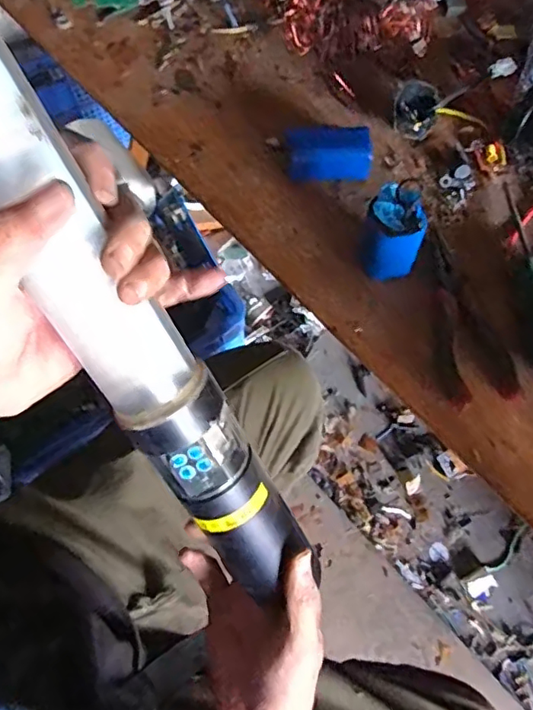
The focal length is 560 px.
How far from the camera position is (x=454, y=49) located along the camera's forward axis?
0.539 m

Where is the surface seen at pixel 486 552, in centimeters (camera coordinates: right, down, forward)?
(41.1, 36.8, 106.1)

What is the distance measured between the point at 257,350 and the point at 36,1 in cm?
45.3

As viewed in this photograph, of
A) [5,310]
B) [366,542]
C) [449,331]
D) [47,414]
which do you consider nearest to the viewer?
[5,310]

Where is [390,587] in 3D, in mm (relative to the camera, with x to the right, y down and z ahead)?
(222, 417, 1025)

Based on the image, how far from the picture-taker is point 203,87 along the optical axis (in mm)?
535

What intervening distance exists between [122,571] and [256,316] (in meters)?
0.791

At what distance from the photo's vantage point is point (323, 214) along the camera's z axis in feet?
1.560

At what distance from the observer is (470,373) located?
1.330ft

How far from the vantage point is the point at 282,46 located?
55.4 cm

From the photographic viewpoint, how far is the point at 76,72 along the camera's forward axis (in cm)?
54.1

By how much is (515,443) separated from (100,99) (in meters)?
0.480

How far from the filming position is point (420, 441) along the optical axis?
3.713 ft

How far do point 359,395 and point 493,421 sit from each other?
782mm

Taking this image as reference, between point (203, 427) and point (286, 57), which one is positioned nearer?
point (203, 427)

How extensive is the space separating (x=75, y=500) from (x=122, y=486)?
44 millimetres

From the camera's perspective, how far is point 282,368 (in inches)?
25.31

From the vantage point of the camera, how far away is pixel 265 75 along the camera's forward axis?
535 millimetres

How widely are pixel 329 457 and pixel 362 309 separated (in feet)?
2.364

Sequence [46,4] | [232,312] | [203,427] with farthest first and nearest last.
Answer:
[232,312], [46,4], [203,427]

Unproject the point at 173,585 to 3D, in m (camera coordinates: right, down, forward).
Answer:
(-0.086, 0.212, 0.526)

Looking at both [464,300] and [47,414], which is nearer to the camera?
[464,300]

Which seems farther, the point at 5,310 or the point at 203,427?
the point at 203,427
